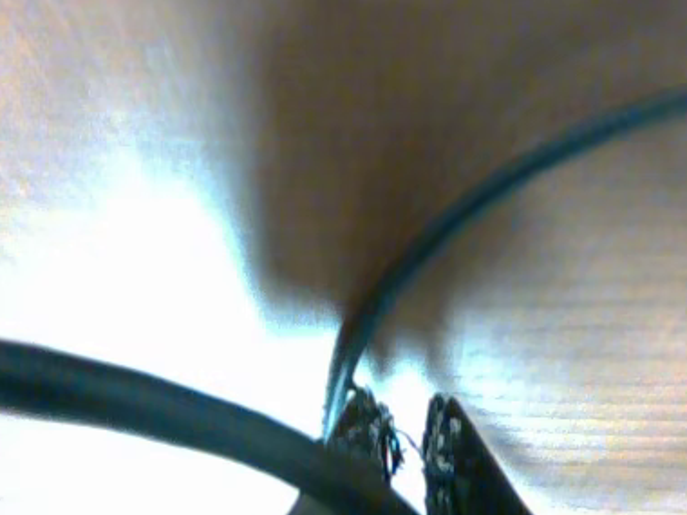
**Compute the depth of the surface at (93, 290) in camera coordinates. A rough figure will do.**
About 12cm.

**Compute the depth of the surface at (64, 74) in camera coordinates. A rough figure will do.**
About 10cm.

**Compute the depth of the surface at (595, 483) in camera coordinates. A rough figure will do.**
About 13cm.

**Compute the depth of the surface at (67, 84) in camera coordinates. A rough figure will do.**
About 10cm.

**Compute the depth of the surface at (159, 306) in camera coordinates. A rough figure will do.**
About 12cm.

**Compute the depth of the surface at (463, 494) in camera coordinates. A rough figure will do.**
About 6cm.

